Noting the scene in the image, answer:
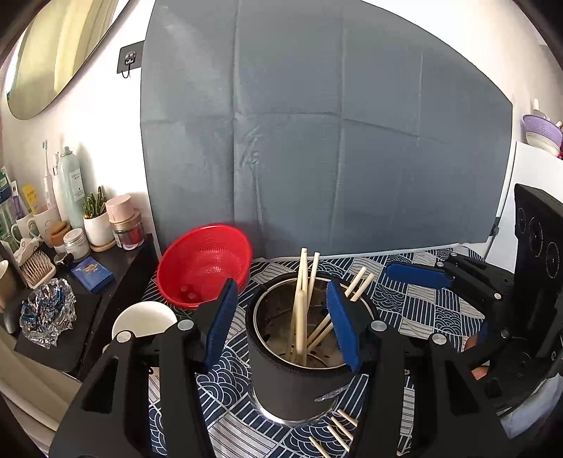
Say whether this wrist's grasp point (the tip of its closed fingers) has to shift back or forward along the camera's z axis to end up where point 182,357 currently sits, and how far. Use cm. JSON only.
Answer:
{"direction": "back", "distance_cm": 7.3}

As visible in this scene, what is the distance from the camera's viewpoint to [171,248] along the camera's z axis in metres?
0.38

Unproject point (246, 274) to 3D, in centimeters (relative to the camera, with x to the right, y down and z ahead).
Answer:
(-5.2, 6.8, 31.6)

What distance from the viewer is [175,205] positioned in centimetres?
39.7

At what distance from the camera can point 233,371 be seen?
9.42 inches

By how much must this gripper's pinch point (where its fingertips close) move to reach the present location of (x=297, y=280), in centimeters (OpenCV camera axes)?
(1.5, 1.2, 6.2)

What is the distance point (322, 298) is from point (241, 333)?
0.553 ft

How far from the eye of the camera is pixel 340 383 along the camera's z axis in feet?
0.41

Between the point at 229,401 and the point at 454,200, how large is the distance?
2.305 feet

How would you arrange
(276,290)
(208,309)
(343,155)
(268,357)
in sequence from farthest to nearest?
(343,155), (276,290), (268,357), (208,309)

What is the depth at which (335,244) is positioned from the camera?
1.608 ft

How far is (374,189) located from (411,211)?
0.14 meters

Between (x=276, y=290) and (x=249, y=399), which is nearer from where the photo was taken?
(x=276, y=290)

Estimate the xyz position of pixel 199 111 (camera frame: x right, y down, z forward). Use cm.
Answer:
(-14.3, -20.6, 32.1)

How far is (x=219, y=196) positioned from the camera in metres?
0.40

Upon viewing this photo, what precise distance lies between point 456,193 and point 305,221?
0.47 meters

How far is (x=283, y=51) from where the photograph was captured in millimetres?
287

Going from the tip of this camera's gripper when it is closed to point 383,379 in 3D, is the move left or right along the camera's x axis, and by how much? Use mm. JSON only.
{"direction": "right", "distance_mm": 31}

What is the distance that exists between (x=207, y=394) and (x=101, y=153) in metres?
0.47

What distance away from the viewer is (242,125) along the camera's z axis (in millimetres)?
345

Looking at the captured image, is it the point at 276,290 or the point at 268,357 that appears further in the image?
the point at 276,290

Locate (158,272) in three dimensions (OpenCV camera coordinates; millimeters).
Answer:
(-216, 75, 334)

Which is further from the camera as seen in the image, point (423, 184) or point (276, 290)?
point (423, 184)

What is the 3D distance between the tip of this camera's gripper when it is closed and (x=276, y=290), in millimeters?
60

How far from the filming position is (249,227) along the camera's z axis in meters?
0.44

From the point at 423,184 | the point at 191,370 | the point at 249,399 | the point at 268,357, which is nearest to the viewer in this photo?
the point at 191,370

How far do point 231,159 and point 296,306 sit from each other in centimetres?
28.9
